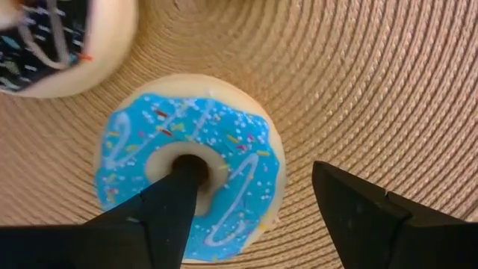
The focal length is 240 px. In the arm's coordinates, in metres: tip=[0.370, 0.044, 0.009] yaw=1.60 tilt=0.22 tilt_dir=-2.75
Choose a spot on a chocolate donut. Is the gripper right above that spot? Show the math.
Chocolate donut: pixel (45, 45)
Where the gripper would land: (261, 174)
Gap right in the picture ≈ -0.077 m
Gap up in the picture ≈ 0.052 m
Picture right, in the arm's axes = (cos(yaw), sin(yaw)) = (cos(1.60), sin(1.60)) = (-0.029, 1.000)
Picture up, in the arm's axes = (-sin(yaw), cos(yaw)) = (-1.000, -0.029)
Move = gap right × picture right + gap up × picture up = -0.077 × (-0.029, 1.000) + 0.052 × (-1.000, -0.029) = (-0.050, -0.079) m
Target = tip + move = (0.370, 0.044) + (-0.050, -0.079) = (0.320, -0.035) m
Length of the move = √((-0.050)² + (-0.079)²) = 0.093 m
Lined up (within 0.02 m)? 0.093 ≥ 0.02, so no
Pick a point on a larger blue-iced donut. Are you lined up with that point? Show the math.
Larger blue-iced donut: pixel (223, 134)
Where the gripper would land: (261, 174)
Gap right in the picture ≈ -0.014 m
Gap up in the picture ≈ 0.021 m
Picture right, in the arm's axes = (cos(yaw), sin(yaw)) = (cos(1.60), sin(1.60)) = (-0.029, 1.000)
Picture up, in the arm's axes = (-sin(yaw), cos(yaw)) = (-1.000, -0.029)
Move = gap right × picture right + gap up × picture up = -0.014 × (-0.029, 1.000) + 0.021 × (-1.000, -0.029) = (-0.021, -0.015) m
Target = tip + move = (0.370, 0.044) + (-0.021, -0.015) = (0.349, 0.029) m
Length of the move = √((-0.021)² + (-0.015)²) = 0.026 m
Lined up (within 0.02 m)? 0.026 ≥ 0.02, so no
